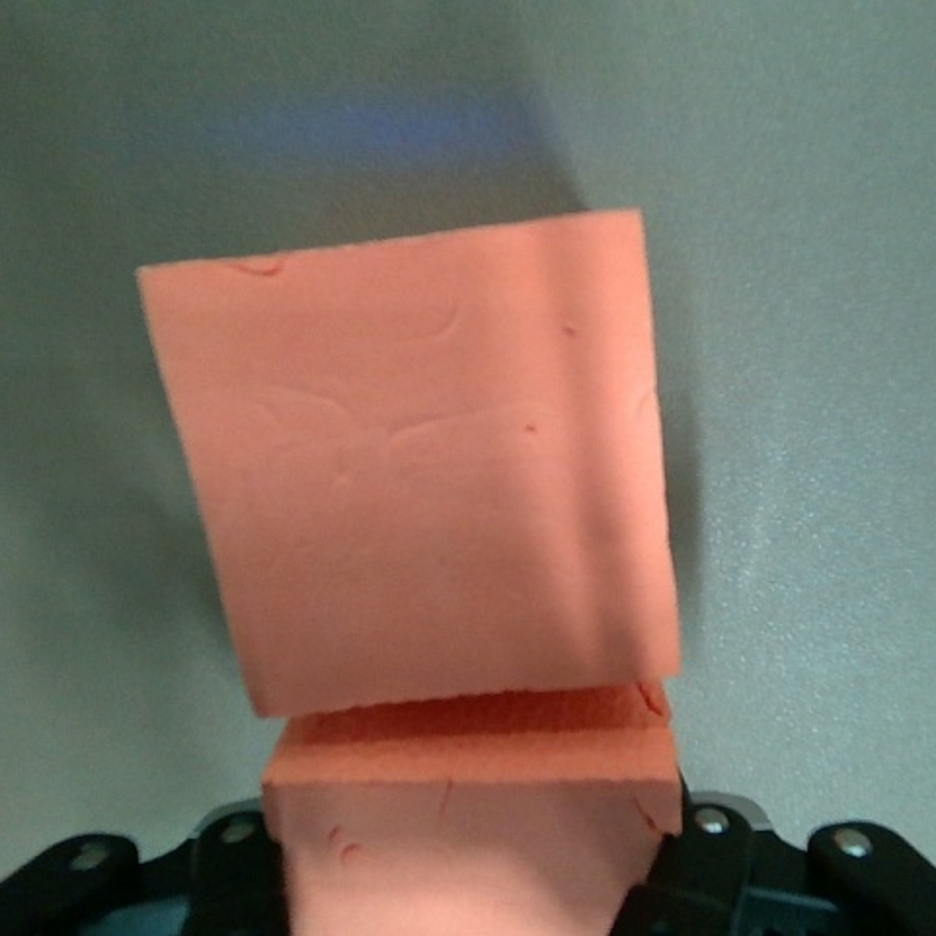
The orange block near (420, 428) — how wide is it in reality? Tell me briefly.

2.3 in or so.

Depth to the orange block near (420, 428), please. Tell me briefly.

3.7 in or so.

